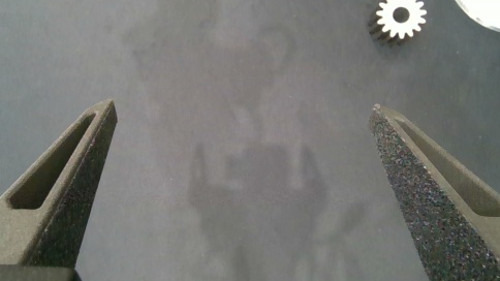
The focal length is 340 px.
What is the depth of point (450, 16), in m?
0.315
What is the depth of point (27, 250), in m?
0.068
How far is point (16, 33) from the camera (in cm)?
36.0
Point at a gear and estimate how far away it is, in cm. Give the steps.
Position in the image: (399, 20)
Edge pixels: (379, 9), (421, 27)
Size in the image = sqrt((421 - 379)**2 + (27 - 9)**2) = 46 px
Real size ~ 4.0 cm
Depth = focal length * real size / size in the image = 340 * 4.0 / 46 = 29.6 cm
